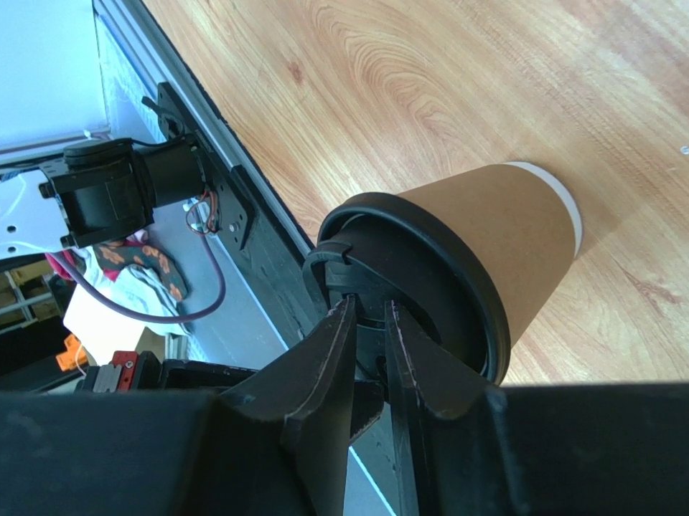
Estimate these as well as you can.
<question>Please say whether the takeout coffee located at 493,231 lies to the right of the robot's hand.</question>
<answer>yes</answer>
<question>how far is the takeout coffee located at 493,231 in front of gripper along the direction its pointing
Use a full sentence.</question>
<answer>The takeout coffee located at 493,231 lies ahead of the gripper tips, along the gripper axis, by 0.032m.</answer>
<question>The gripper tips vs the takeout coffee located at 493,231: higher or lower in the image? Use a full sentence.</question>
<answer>In the image, the gripper tips appear lower than the takeout coffee located at 493,231.</answer>
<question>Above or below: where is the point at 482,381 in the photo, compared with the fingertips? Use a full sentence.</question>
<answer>The point at 482,381 appears below the fingertips in the photo.</answer>
